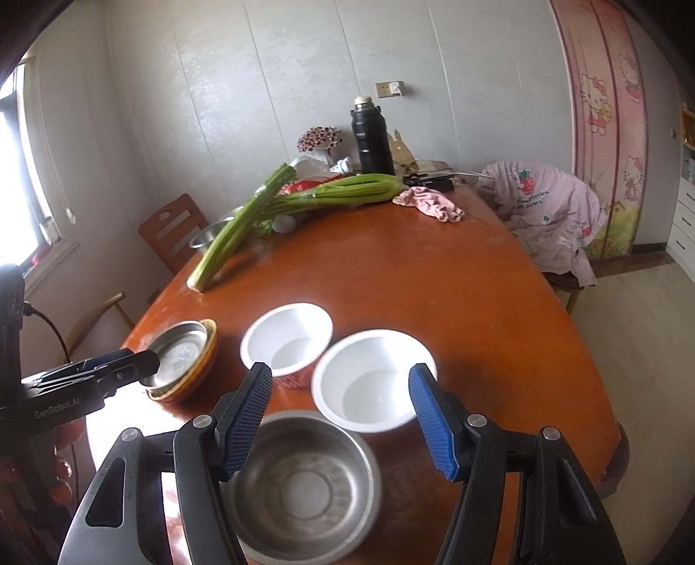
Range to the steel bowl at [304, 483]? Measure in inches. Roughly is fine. 8 inches.
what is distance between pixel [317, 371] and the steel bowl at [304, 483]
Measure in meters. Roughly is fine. 0.11 meters.
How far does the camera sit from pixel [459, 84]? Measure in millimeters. 821 millimeters.
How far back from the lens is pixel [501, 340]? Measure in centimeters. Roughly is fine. 28 centimeters.
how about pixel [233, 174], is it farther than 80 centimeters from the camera Yes.
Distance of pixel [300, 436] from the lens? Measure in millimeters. 225 millimeters.
